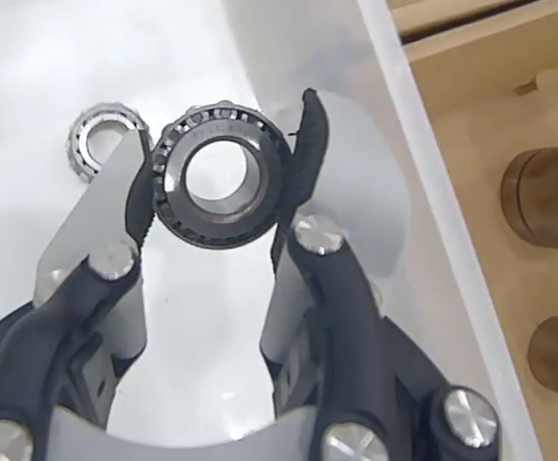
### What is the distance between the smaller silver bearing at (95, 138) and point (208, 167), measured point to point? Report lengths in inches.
2.1in

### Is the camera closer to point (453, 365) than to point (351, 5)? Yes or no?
no

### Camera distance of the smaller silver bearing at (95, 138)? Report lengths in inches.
Maybe 7.6in.

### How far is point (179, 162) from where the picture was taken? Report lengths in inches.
Its depth is about 4.4in.

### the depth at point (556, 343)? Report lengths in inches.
Estimated at 10.1in.

